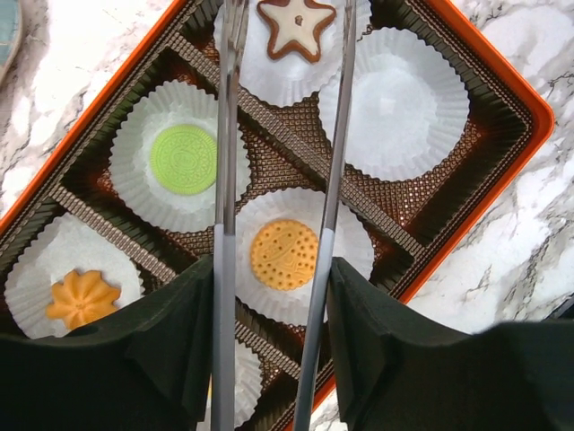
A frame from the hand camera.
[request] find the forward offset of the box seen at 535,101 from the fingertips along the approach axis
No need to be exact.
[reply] Something like 9 cm.
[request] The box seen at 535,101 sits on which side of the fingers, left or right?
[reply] Right.
